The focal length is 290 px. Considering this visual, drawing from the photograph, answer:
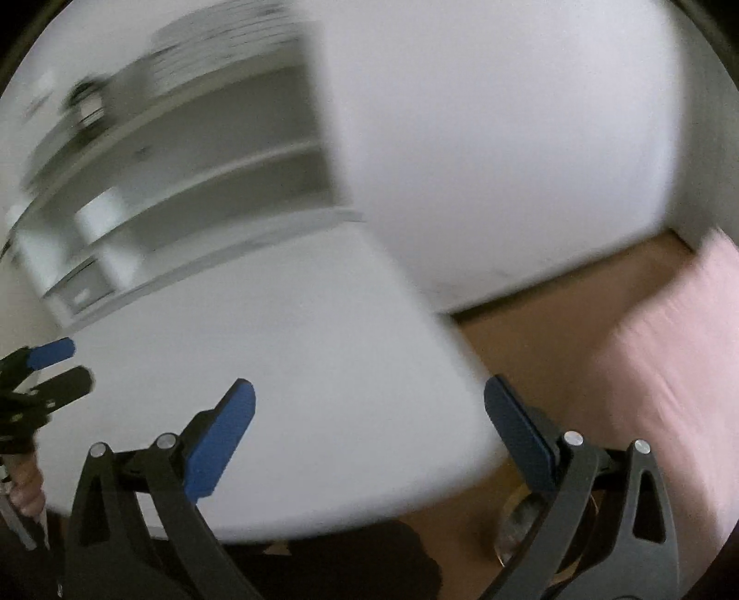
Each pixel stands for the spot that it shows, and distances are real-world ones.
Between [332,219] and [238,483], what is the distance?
39.0cm

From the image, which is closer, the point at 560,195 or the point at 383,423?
the point at 383,423

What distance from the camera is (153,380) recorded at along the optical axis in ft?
0.794

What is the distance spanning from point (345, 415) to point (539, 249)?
3.592ft

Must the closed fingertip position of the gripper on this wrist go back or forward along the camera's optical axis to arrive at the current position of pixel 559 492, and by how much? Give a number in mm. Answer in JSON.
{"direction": "back", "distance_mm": 85}

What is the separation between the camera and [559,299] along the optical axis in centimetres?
108.9

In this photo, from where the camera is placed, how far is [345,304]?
0.289m

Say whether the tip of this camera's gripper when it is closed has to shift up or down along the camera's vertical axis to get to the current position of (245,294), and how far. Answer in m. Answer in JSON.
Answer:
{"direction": "up", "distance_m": 0.048}

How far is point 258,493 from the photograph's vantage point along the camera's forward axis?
0.514ft

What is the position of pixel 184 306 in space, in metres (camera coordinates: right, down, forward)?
(-0.258, 0.003, 0.333)

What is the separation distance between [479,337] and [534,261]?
0.396 m

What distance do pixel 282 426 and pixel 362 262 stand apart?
0.211 metres

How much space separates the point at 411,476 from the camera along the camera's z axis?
0.519ft

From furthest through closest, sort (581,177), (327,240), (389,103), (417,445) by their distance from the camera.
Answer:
1. (581,177)
2. (389,103)
3. (327,240)
4. (417,445)

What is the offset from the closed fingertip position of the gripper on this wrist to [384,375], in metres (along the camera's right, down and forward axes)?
(0.009, 0.020, 0.091)

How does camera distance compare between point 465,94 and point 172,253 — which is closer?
point 172,253

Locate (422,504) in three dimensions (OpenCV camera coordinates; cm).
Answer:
(14.2, 54.7, 62.1)

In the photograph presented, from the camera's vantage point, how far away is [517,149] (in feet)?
2.261

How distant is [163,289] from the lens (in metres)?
0.381

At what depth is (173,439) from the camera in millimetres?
62

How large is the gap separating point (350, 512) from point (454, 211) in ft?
2.618

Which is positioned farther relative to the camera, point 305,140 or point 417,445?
point 305,140

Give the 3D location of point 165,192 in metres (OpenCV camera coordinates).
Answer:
(-0.400, -0.216, 0.412)

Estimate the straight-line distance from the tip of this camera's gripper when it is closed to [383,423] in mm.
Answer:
79

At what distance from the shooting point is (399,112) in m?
0.562

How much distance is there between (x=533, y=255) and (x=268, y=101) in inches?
41.12

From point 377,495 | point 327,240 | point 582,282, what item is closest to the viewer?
point 377,495
